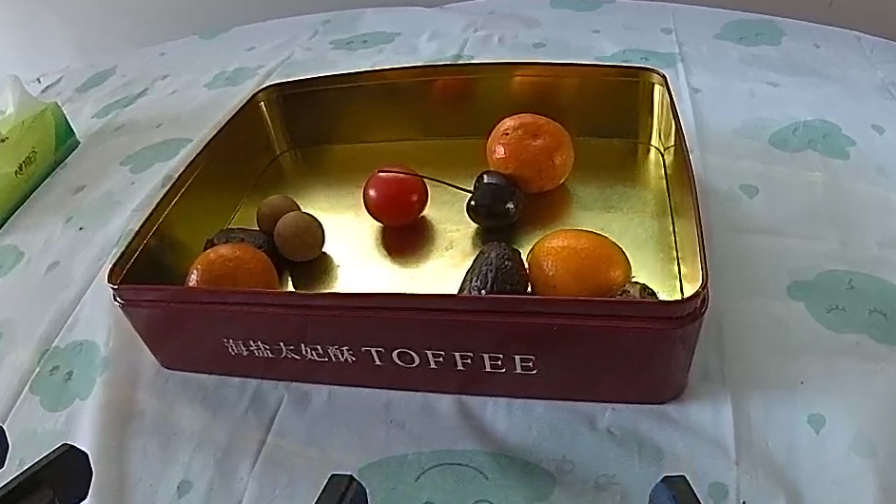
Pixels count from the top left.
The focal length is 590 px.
Prompt: Does the tomato at <396, 195> have a width below 2 cm?
Response: No.

Prompt: Camera directions only: what left/right, up/down and forward/back move takes the small round brown rough-skinned longan at <301, 234> to the tomato at <396, 195>?
Response: 4.3 cm to the right, 1.9 cm up, 0.8 cm forward.

